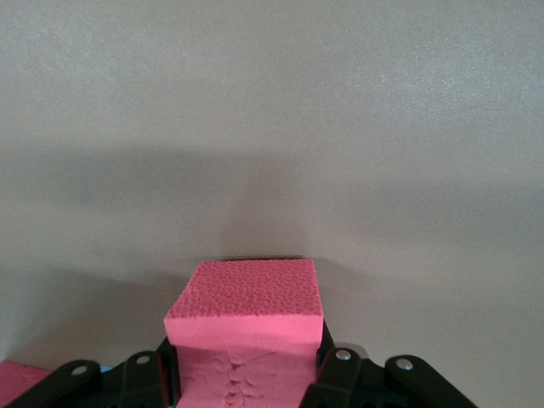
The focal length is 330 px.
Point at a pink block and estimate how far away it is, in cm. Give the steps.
Pixel: (244, 323)
Opposite edges: (167, 333), (321, 333)
Size in pixels = 321 - 167 = 154 px
True size ≈ 5.5 cm
Depth = focal length · true size / size in pixels = 330 · 5.5 / 154 = 11.8 cm
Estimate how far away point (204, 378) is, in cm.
11.8
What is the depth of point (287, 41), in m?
0.158
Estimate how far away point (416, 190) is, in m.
0.171
